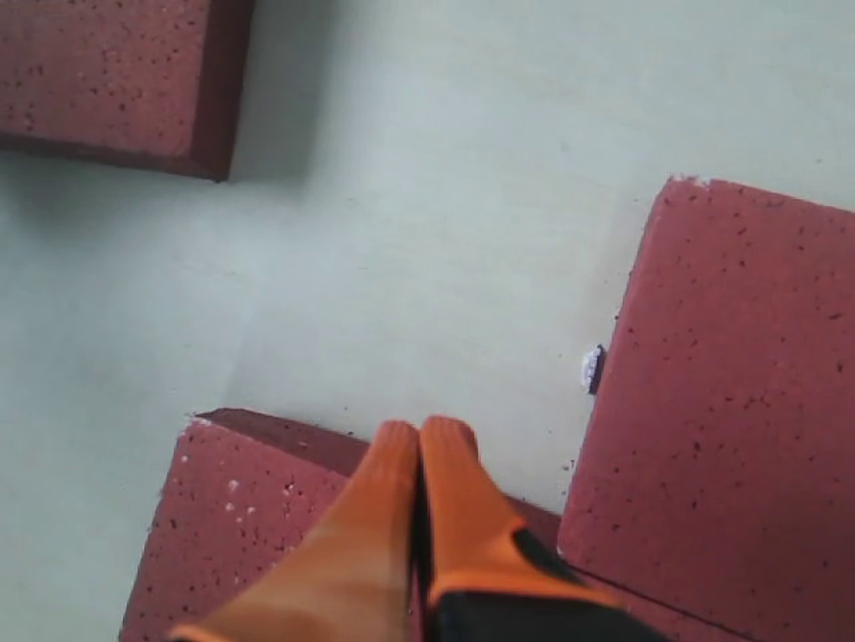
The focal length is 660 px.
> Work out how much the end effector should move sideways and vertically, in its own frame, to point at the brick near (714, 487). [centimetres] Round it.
right by 8 centimetres; down by 4 centimetres
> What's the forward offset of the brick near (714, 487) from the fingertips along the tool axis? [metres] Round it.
0.05 metres
